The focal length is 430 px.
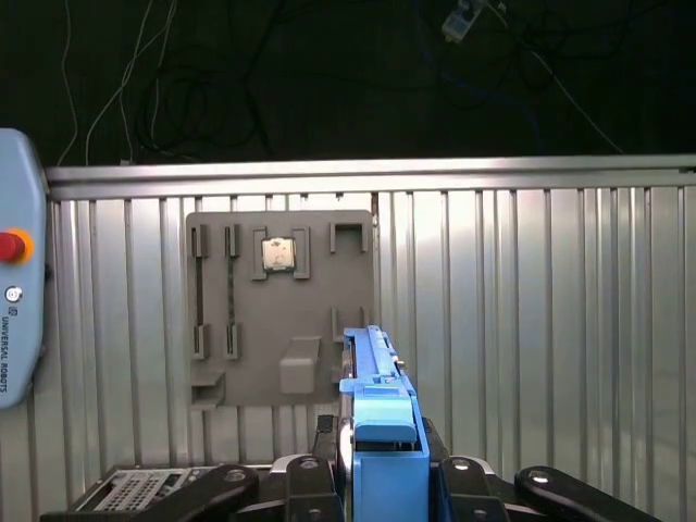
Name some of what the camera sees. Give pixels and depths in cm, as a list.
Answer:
- processor chip (278,256): 46.7 cm

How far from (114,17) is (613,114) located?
157.3 cm

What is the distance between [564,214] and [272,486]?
489 millimetres

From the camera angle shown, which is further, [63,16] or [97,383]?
[63,16]

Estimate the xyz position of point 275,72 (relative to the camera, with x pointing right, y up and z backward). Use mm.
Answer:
(-221, 593, -1306)

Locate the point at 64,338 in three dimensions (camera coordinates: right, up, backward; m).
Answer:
(-0.323, -0.082, -0.485)

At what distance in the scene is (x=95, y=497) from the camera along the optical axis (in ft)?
1.380

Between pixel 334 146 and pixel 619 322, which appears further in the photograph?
pixel 334 146

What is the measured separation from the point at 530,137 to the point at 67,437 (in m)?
1.369

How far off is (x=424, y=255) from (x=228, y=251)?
0.714 feet

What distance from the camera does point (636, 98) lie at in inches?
52.73

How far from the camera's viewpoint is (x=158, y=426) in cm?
49.0

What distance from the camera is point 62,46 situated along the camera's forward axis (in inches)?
51.02

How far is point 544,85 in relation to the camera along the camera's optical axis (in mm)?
1329

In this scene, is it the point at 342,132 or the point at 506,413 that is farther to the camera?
the point at 342,132

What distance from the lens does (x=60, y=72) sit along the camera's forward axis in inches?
51.12

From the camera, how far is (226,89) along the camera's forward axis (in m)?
1.305

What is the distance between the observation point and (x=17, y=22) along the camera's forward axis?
1.293 meters
